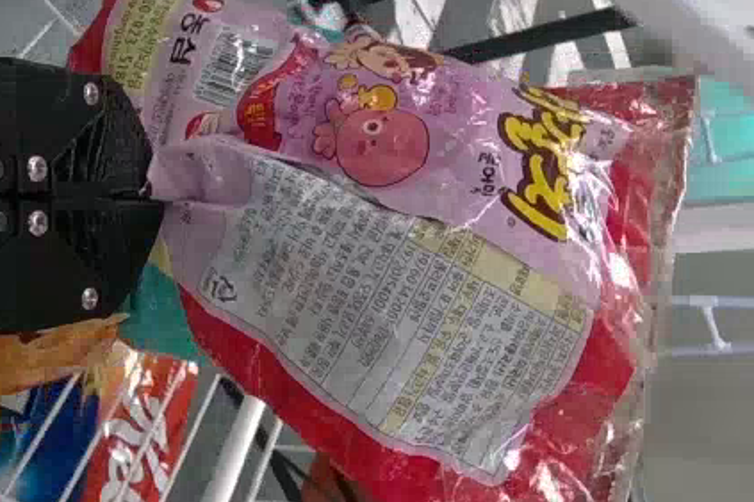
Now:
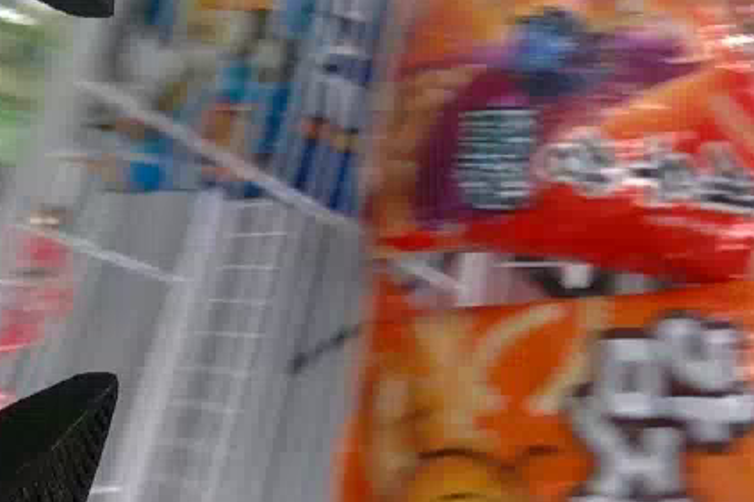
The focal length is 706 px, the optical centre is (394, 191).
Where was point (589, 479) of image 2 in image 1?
out of view
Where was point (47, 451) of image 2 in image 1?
on the gripper
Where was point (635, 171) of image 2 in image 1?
out of view
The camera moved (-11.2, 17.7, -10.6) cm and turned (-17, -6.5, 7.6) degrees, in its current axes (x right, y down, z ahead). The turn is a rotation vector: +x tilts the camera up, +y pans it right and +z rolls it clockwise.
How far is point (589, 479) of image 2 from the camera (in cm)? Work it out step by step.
In image 1: out of view, so can't triangulate
Estimated depth ~ 26.1 cm
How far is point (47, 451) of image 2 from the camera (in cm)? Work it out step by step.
In image 1: it moves with the camera, so can't triangulate
Estimated depth ~ 12.3 cm
